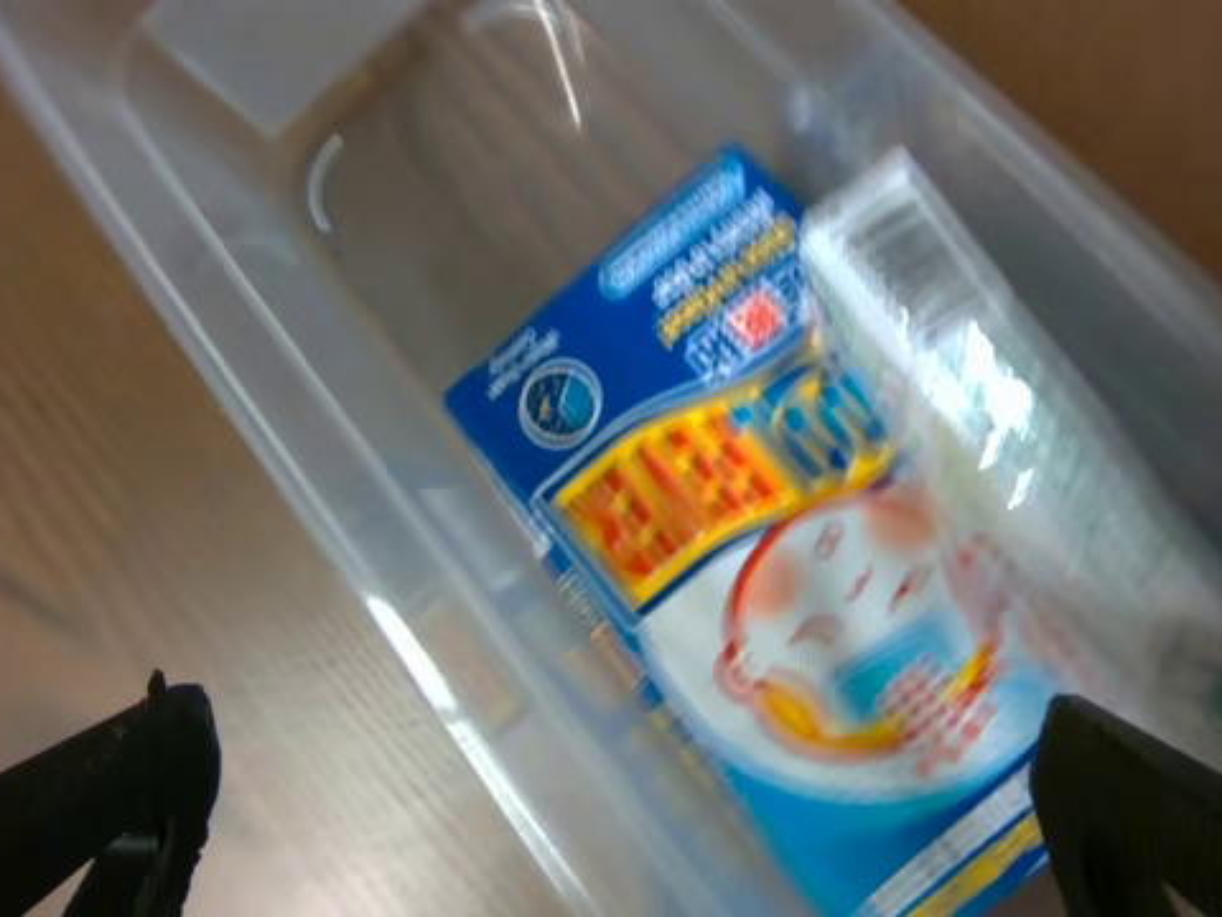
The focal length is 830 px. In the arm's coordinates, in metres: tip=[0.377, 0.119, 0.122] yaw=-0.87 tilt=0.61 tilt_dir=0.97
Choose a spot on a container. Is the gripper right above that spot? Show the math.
Container: pixel (357, 166)
Going straight down, the gripper lands at: (702, 672)
Gap right in the picture: about -0.111 m
Gap up in the picture: about 0.152 m
Picture right, in the arm's axes = (cos(yaw), sin(yaw)) = (cos(-0.87), sin(-0.87)) = (0.645, -0.764)
Picture up, in the arm's axes = (-sin(yaw), cos(yaw)) = (0.764, 0.645)
Move = gap right * picture right + gap up * picture up = -0.111 * (0.645, -0.764) + 0.152 * (0.764, 0.645) = (0.045, 0.183) m
Goal = tip + move = (0.377, 0.119) + (0.045, 0.183) = (0.422, 0.302) m
Length of the move = sqrt(0.045^2 + 0.183^2) = 0.188 m
Lined up (within 0.02 m)? 0.188 >= 0.02, so no
